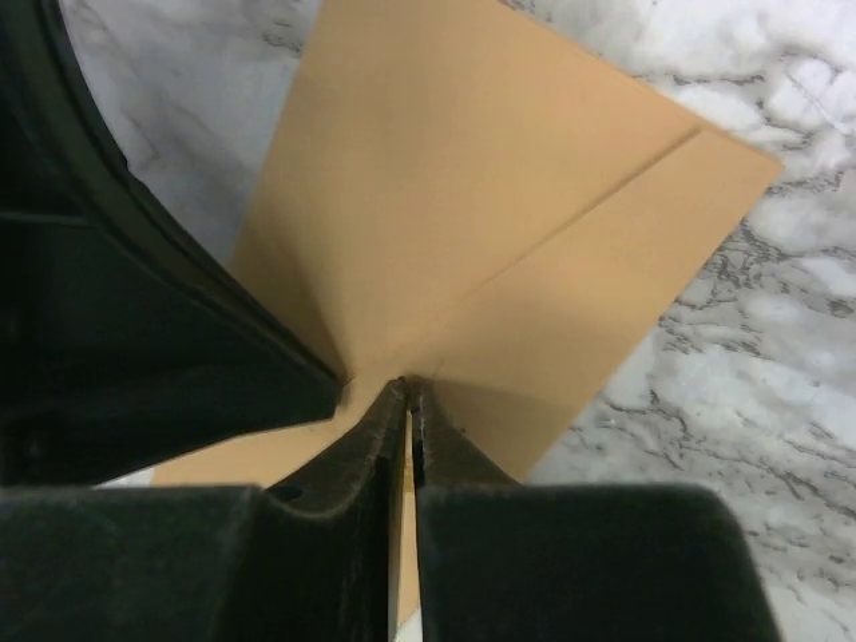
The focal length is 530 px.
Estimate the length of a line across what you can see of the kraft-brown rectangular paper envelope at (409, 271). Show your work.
True size ≈ 11.3 cm
Edge pixels: (248, 214), (630, 349)
Apparent size = √((630 − 248)² + (349 − 214)²) = 405 px
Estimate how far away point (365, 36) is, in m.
0.127
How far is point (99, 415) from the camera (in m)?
0.120
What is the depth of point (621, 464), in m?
0.142
